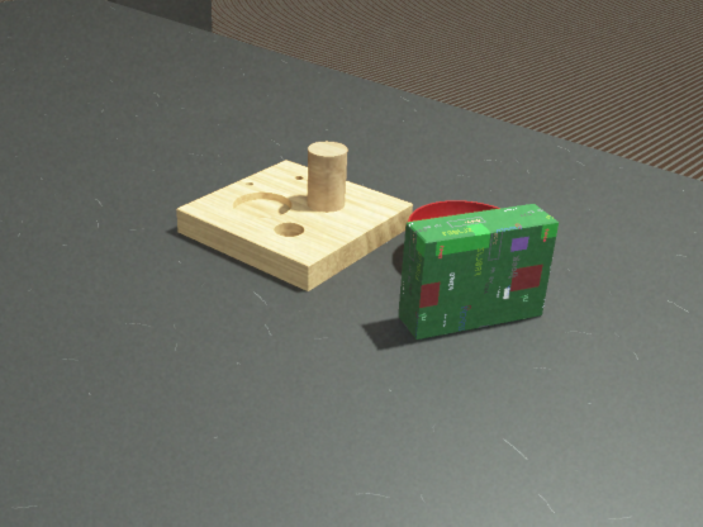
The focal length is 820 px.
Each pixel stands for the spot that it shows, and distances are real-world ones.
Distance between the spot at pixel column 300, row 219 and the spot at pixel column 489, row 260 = 13.3 cm
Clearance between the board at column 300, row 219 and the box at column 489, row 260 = 5.3 cm
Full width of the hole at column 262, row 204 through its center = 3.8 cm
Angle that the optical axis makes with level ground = 30°
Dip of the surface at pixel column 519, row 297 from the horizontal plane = 90°
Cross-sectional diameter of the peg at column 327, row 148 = 2.4 cm
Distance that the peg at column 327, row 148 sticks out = 3.8 cm
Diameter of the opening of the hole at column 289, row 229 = 1.9 cm
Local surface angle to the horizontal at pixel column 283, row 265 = 90°
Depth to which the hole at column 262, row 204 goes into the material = 0.5 cm
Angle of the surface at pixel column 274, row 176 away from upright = 90°
